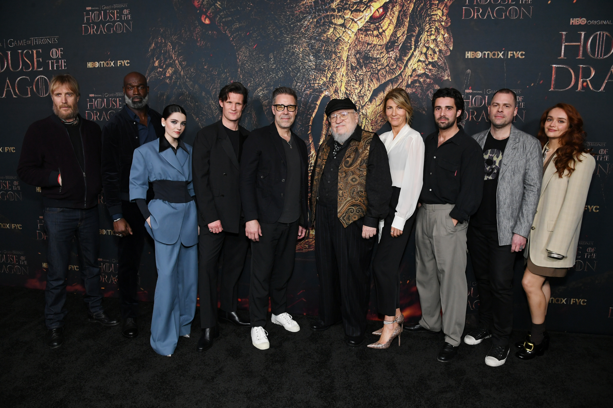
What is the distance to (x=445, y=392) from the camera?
2.29 meters

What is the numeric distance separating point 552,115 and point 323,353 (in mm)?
2581

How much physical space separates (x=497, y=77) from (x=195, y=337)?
346 centimetres

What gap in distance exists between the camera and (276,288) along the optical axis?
3.13 m

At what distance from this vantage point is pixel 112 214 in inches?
112

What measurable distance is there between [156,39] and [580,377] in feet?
15.2

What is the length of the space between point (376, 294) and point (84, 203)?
9.06 feet

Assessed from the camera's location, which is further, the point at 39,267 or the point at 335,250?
the point at 39,267

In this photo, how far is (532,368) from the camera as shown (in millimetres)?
2566

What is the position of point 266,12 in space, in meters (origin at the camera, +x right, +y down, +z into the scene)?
(-0.38, -1.80, 3.23)

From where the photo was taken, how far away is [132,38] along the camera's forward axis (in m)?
3.50

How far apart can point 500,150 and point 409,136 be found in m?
0.71

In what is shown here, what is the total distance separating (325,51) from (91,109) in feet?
8.50

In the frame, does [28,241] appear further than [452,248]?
Yes

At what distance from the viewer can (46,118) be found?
9.96 ft

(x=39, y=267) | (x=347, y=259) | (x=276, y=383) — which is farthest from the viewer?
(x=39, y=267)

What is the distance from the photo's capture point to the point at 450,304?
8.91 feet

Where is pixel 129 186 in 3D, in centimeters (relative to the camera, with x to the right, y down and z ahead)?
(-139, -14, 270)

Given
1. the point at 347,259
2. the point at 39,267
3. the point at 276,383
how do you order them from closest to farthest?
the point at 276,383 < the point at 347,259 < the point at 39,267

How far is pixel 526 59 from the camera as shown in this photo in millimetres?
2961

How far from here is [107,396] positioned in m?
2.22

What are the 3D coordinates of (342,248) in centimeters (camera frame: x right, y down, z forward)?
(29, 36, 279)

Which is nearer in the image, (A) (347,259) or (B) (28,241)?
(A) (347,259)
